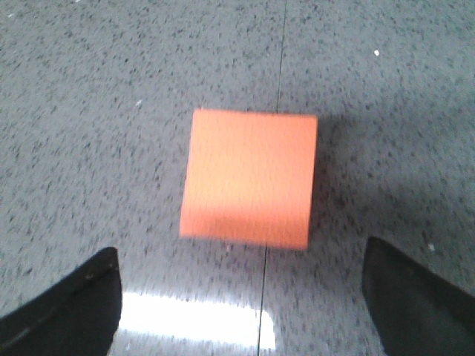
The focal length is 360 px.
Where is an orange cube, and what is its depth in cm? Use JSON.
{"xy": [250, 177], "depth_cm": 17.2}
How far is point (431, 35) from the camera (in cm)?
23.5
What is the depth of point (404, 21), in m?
0.24
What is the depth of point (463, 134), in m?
0.22
